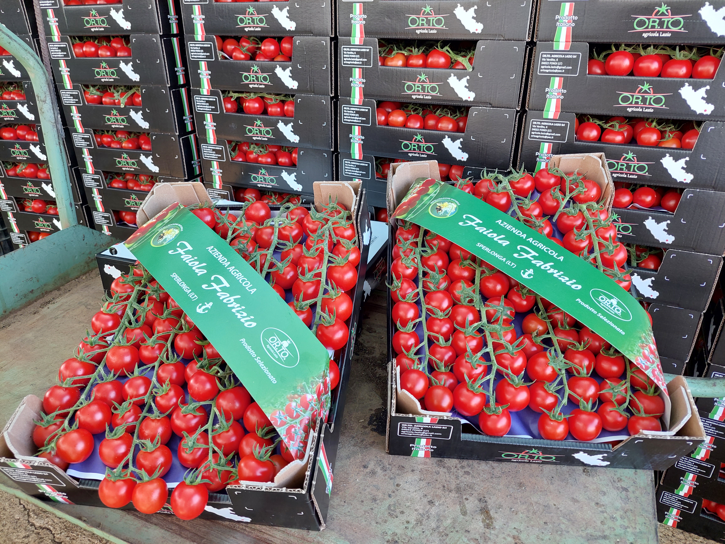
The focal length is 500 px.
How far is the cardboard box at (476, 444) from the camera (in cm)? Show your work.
Edge pixels: (387, 432), (704, 432)
Actual size: about 40.9 cm
Size in the image = 704 - 387 = 317 px
Depth = focal length * actual size / size in the image = 500 * 40.9 / 317 = 64.5 cm
